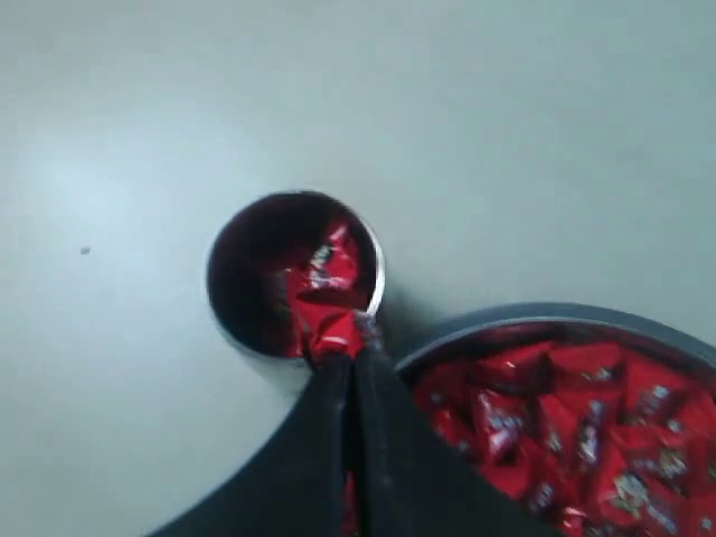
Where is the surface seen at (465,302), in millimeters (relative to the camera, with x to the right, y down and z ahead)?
(54, 28, 270)

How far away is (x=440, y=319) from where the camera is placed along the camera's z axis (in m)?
0.268

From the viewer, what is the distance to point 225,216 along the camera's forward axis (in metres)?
0.294

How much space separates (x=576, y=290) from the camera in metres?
0.269

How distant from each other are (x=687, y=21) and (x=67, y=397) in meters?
0.389

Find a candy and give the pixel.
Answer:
(321, 326)

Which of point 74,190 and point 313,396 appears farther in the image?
point 74,190

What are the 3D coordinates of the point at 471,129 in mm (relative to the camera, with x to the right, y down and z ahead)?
(64, -64, 304)

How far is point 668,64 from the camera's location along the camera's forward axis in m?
0.311

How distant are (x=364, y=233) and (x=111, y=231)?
6.29 inches

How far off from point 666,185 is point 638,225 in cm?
2.8

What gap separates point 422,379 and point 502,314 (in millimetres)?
43

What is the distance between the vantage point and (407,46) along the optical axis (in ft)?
1.070

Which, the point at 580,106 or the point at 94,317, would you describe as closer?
the point at 94,317

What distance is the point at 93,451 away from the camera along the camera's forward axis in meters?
0.256

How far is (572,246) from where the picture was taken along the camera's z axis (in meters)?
0.277

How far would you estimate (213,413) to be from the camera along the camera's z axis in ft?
0.847

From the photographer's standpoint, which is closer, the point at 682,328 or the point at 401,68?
the point at 682,328
